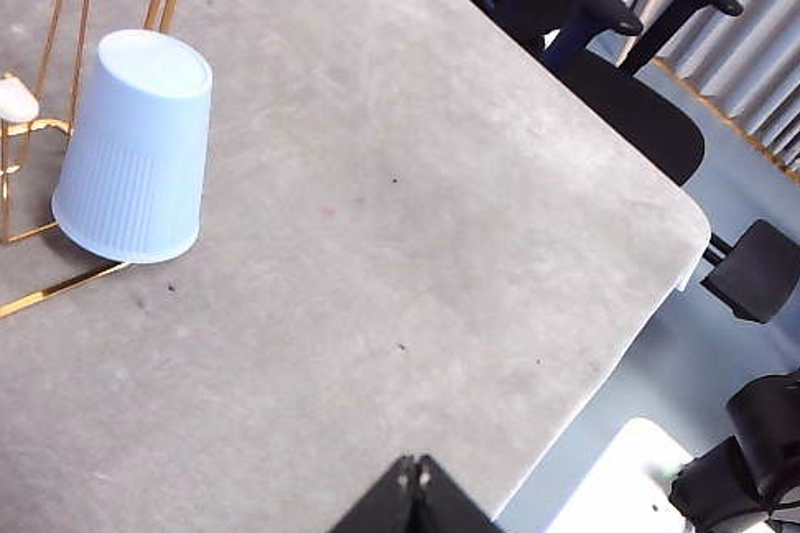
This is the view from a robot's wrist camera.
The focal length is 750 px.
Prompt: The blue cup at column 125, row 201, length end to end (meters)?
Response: 0.131 meters

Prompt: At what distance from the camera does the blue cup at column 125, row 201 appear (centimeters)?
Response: 42.4 centimeters

